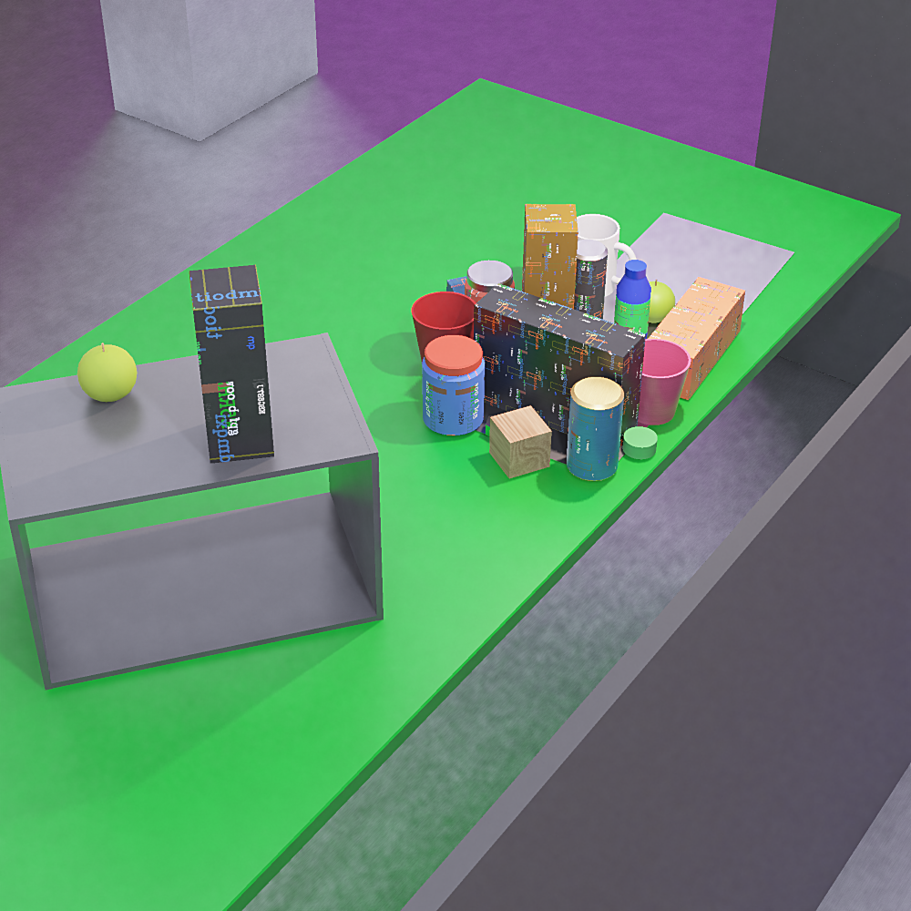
Q: depth from camera for the box at (552, 355)
A rough figure will do.
A: Roughly 2.1 meters
Q: which one is more distant the spot at pixel (412, 288) or the jar at (453, 385)
A: The spot at pixel (412, 288)
Q: How much distance separates the camera from the block at (520, 442)? A rough figure will do.
A: Roughly 2.1 meters
Q: As seen in the photo, which lies farther from the camera: the spot at pixel (429, 295) or the spot at pixel (130, 570)?
A: The spot at pixel (429, 295)
Q: Which sits further from the lens, the spot at pixel (400, 396) or the spot at pixel (167, 365)?
A: The spot at pixel (400, 396)
Q: depth from camera for the spot at pixel (228, 638)
A rough figure will do.
A: Roughly 1.9 meters
